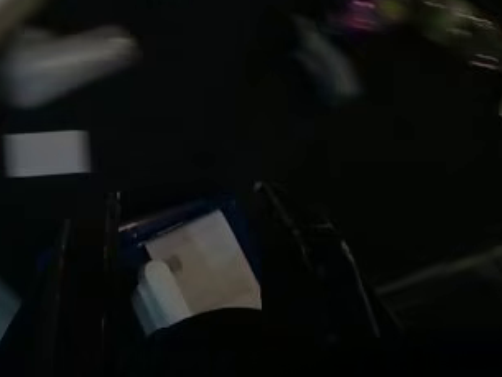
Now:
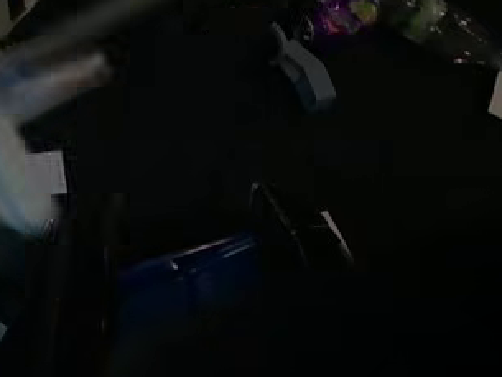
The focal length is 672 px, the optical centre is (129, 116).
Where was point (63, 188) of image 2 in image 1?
[82, 166]
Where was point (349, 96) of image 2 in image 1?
[368, 93]
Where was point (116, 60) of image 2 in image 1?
[143, 42]
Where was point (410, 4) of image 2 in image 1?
[431, 4]
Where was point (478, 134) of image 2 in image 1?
[489, 135]
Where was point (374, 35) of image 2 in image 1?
[396, 34]
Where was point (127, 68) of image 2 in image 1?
[149, 52]
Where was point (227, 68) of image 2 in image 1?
[249, 58]
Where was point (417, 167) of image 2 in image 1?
[431, 167]
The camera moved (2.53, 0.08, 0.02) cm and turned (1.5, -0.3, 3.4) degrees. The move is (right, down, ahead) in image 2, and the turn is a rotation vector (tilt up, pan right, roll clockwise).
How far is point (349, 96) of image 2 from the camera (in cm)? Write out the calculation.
In image 1: (368, 93)
Lens distortion: small
With the camera's turn undone = (368, 93) rotated by (-1.5, 0.3, -3.4) degrees = (371, 96)
Disparity in x = 371 - 349 = 22 px
Pixels from centre = 371 - 129 = 242 px
Depth = (focal length * move right - pixels from centre * move ahead) / disparity = (672 * 2.53 - 242 * 0.02) / 22 = (1700.16 - 4.84) / 22 = 1695.32 / 22 = 77.1 cm
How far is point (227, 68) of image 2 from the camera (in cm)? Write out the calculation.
In image 1: (249, 58)
Lens distortion: small
With the camera's turn undone = (249, 58) rotated by (-1.5, 0.3, -3.4) degrees = (249, 69)
Disparity in x = 249 - 227 = 22 px
Pixels from centre = 249 - 129 = 120 px
Depth = (focal length * move right - pixels from centre * move ahead) / disparity = (672 * 2.53 - 120 * 0.02) / 22 = (1700.16 - 2.4) / 22 = 1697.76 / 22 = 77.2 cm
